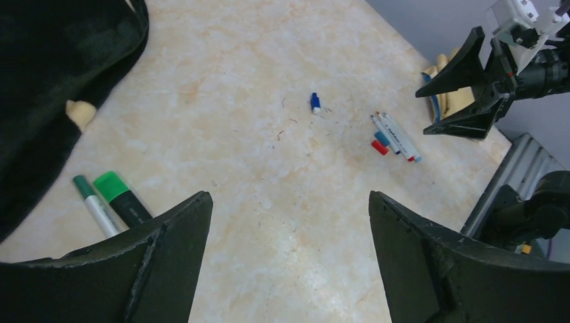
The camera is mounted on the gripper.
Prompt: Numbering the items starting from the image's right edge, which gets number 1, the blue cap @ [378, 134] or the green cap @ [111, 188]?
Options: the green cap | the blue cap
Response: the blue cap

Prompt: Suppose the picture were reflected as in a mirror. Where would the gripper sit relative to the green cap @ [111, 188], right or left?
Options: left | right
Response: left

Prompt: Measuring the blue cap @ [378, 134]'s sideways offset from the gripper along the camera's left-to-right axis, is it positive or negative?
Options: negative | positive
Response: positive

